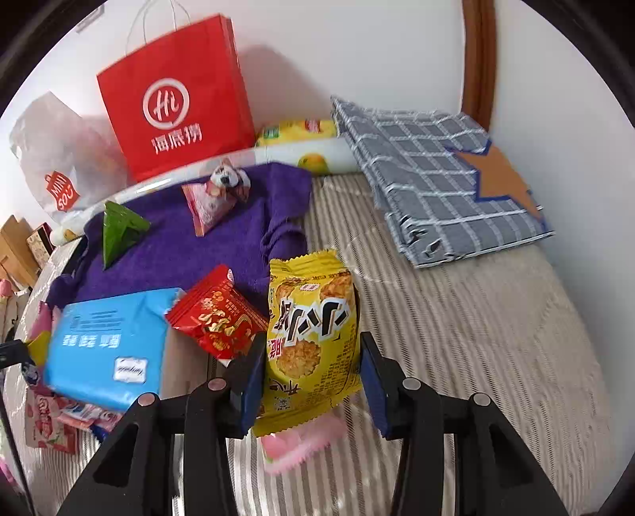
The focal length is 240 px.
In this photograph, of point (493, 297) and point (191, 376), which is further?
point (493, 297)

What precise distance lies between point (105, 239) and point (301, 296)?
0.30 meters

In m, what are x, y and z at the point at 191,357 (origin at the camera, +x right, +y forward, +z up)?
(-0.082, 0.143, -0.055)

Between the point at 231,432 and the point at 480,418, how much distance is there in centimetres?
7.7

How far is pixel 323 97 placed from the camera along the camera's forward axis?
37.8 cm

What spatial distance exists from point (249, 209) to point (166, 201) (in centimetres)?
14.0

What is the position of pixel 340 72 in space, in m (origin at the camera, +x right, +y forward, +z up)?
(0.050, 0.339, 0.380)

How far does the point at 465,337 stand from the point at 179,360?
20.5cm

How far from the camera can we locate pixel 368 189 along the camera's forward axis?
305 mm

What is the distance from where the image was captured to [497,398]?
12.6 cm

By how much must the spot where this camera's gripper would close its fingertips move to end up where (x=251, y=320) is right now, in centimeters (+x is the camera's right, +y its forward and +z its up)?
(-4.0, 1.9, 0.8)

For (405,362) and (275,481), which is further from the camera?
(405,362)

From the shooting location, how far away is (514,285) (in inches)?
7.40

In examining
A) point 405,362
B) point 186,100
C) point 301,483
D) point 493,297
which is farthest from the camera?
point 186,100

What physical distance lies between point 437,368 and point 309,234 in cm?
17.7

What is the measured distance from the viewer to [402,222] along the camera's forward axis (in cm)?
20.7

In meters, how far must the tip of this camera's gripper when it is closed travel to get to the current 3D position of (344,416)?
0.06

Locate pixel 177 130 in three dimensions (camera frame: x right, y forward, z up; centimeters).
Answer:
(-20.8, 28.3, 22.3)

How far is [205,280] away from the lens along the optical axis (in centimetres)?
14.9

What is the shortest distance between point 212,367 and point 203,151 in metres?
0.32

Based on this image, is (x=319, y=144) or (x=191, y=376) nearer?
(x=191, y=376)

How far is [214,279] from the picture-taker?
5.96 inches

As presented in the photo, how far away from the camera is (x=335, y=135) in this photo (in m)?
0.36

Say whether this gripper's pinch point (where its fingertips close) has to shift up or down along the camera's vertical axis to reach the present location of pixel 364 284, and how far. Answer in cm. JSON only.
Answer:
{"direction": "up", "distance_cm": 2.9}

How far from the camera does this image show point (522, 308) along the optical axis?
17.1 centimetres

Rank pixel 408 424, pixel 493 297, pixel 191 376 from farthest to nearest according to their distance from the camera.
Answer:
pixel 493 297, pixel 191 376, pixel 408 424

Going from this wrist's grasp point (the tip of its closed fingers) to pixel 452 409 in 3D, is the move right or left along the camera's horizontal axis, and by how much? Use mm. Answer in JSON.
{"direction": "right", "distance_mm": 46}
